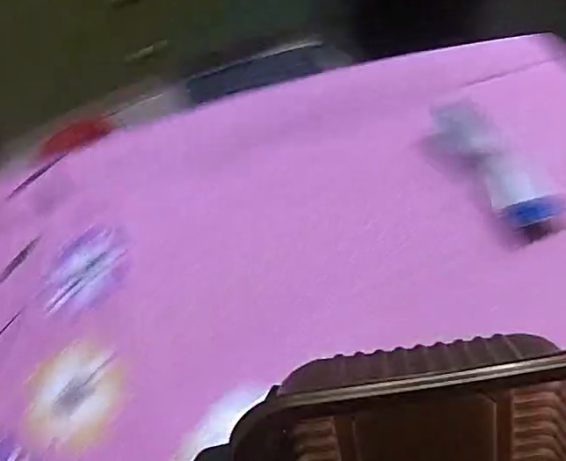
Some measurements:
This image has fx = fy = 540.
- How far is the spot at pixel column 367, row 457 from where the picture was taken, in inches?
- 4.0 in
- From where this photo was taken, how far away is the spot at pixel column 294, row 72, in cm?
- 186.8 cm
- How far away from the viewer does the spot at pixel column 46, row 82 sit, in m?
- 1.648 m
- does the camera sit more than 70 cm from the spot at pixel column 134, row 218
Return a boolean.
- false
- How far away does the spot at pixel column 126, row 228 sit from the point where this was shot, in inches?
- 14.6 in
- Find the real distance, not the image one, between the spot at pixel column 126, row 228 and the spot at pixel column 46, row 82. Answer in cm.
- 153.9 cm
